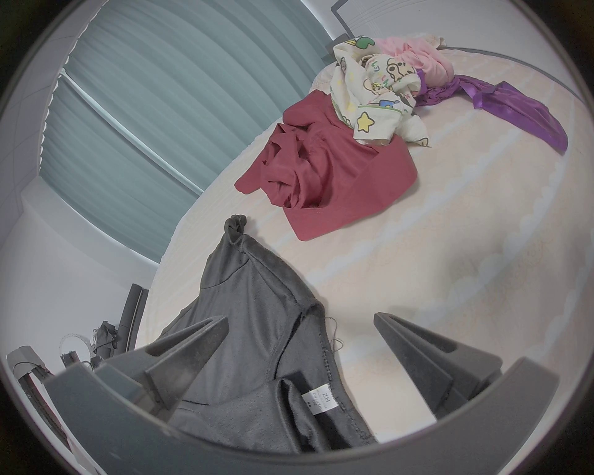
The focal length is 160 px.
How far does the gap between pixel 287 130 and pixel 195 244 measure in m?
0.48

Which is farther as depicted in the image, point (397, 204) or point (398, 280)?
point (397, 204)

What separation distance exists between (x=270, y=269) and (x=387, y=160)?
0.17 m

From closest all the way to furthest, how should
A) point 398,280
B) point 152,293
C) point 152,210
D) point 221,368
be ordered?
point 398,280
point 221,368
point 152,293
point 152,210

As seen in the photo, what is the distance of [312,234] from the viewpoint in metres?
0.18

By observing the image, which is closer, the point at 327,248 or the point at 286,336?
the point at 286,336

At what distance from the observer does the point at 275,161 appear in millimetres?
227

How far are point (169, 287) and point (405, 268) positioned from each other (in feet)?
2.39

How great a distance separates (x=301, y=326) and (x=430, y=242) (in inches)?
5.28

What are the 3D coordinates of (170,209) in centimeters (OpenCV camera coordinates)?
(-144.8, -32.1, 153.2)

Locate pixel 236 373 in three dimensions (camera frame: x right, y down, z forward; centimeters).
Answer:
(-7.1, 15.9, 14.7)

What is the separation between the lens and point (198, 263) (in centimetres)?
40.2

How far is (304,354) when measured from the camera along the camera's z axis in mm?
122

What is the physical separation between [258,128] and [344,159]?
1375 millimetres

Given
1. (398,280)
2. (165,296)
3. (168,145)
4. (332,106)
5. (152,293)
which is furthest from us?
(168,145)

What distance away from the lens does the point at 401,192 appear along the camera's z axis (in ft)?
0.43

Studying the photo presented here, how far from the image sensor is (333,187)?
0.21m

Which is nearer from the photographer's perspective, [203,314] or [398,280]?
[398,280]

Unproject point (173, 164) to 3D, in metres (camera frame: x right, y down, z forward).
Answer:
(-1.177, -0.700, 1.219)

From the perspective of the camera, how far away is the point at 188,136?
1.09 meters

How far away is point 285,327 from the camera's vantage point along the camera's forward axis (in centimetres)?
14.2

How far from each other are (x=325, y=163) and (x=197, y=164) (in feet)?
5.15

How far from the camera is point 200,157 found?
124.8cm
